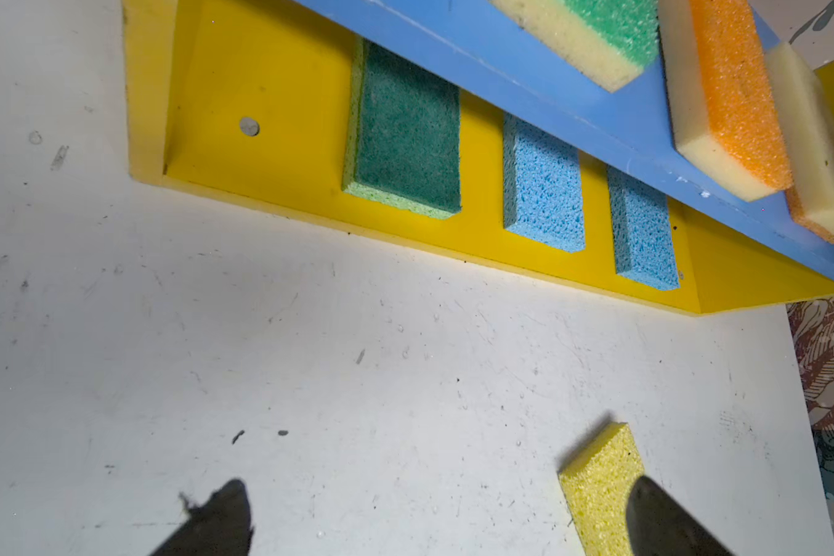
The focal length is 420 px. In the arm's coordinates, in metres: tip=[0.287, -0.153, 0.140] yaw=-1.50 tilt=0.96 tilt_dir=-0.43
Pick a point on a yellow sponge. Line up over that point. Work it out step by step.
Yellow sponge: at (605, 469)
Where the gripper would land: (273, 456)
Offset right in the picture: about 0.228 m
Offset up in the picture: about -0.018 m
Picture right, in the arm's axes = (cos(yaw), sin(yaw)) = (cos(-1.50), sin(-1.50)) = (0.071, -0.997)
Picture up, in the arm's axes = (-sin(yaw), cos(yaw)) = (0.997, 0.071)
Move = offset right * picture right + offset up * picture up = 0.228 * (0.071, -0.997) + (-0.018) * (0.997, 0.071) = (-0.002, -0.229) m
New position = tip + move = (0.287, -0.153) + (-0.002, -0.229) = (0.285, -0.382) m
Distance to move = sqrt((-0.002)^2 + (-0.229)^2) = 0.229 m
Already lined up (within 0.02 m)? 0.229 >= 0.02, so no
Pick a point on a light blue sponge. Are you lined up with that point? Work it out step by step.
Light blue sponge: at (544, 181)
Where the gripper would land: (273, 456)
Offset right in the picture: about 0.171 m
Offset up in the picture: about 0.174 m
Picture right, in the arm's axes = (cos(yaw), sin(yaw)) = (cos(-1.50), sin(-1.50)) = (0.071, -0.997)
Picture up, in the arm's axes = (-sin(yaw), cos(yaw)) = (0.997, 0.071)
Move = offset right * picture right + offset up * picture up = 0.171 * (0.071, -0.997) + 0.174 * (0.997, 0.071) = (0.186, -0.158) m
New position = tip + move = (0.287, -0.153) + (0.186, -0.158) = (0.473, -0.311) m
Distance to move = sqrt(0.186^2 + (-0.158)^2) = 0.244 m
Lined up (within 0.02 m)? 0.244 >= 0.02, so no
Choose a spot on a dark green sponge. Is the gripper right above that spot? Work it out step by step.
Dark green sponge: at (404, 106)
Where the gripper would land: (273, 456)
Offset right in the picture: about 0.044 m
Offset up in the picture: about 0.180 m
Picture right, in the arm's axes = (cos(yaw), sin(yaw)) = (cos(-1.50), sin(-1.50)) = (0.071, -0.997)
Picture up, in the arm's axes = (-sin(yaw), cos(yaw)) = (0.997, 0.071)
Move = offset right * picture right + offset up * picture up = 0.044 * (0.071, -0.997) + 0.180 * (0.997, 0.071) = (0.183, -0.031) m
New position = tip + move = (0.287, -0.153) + (0.183, -0.031) = (0.470, -0.184) m
Distance to move = sqrt(0.183^2 + (-0.031)^2) = 0.186 m
Lined up (within 0.02 m)? 0.186 >= 0.02, so no
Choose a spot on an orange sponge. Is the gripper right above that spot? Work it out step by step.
Orange sponge: at (728, 137)
Where the gripper would land: (273, 456)
Offset right in the picture: about 0.124 m
Offset up in the picture: about 0.118 m
Picture right, in the arm's axes = (cos(yaw), sin(yaw)) = (cos(-1.50), sin(-1.50)) = (0.071, -0.997)
Picture up, in the arm's axes = (-sin(yaw), cos(yaw)) = (0.997, 0.071)
Move = offset right * picture right + offset up * picture up = 0.124 * (0.071, -0.997) + 0.118 * (0.997, 0.071) = (0.126, -0.115) m
New position = tip + move = (0.287, -0.153) + (0.126, -0.115) = (0.413, -0.268) m
Distance to move = sqrt(0.126^2 + (-0.115)^2) = 0.171 m
Lined up (within 0.02 m)? 0.171 >= 0.02, so no
